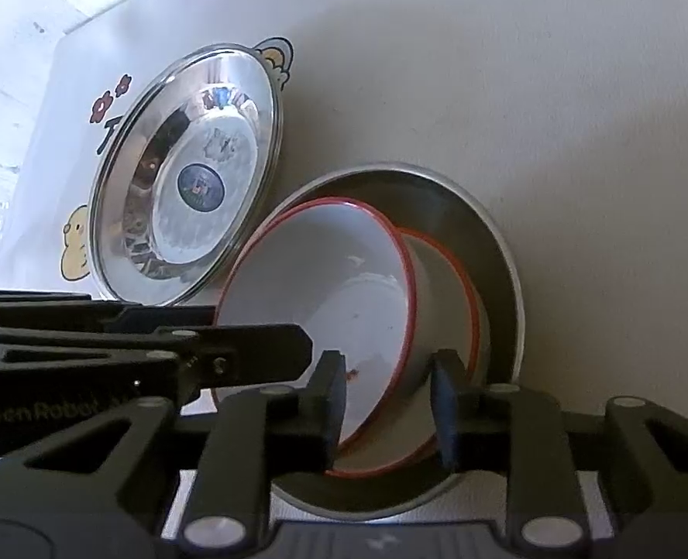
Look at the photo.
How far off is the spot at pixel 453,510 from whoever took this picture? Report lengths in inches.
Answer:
7.5 in
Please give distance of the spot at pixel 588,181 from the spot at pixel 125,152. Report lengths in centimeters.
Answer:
29.3 cm
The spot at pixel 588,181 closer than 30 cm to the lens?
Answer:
Yes
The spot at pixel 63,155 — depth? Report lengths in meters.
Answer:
0.480 m
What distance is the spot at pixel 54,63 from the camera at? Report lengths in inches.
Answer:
22.0 in
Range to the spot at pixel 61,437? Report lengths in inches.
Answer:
3.0 in
